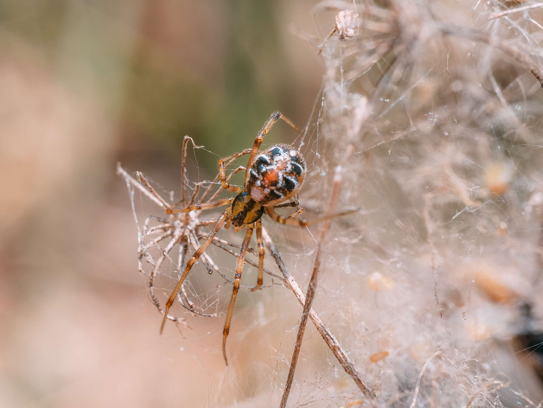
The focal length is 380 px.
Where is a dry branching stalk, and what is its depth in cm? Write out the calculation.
Location: (190, 234)
Edge pixels: (117, 169), (373, 395)
Span in pixels = sqrt((373 - 117)^2 + (395 - 169)^2) = 341 px
Actual span: about 1.5 cm
Distance from the camera = focal length * actual span / span in pixels = 380 * 1.5 / 341 = 1.7 cm
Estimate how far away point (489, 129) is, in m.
0.018
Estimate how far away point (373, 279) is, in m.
0.018
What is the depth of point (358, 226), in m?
0.019
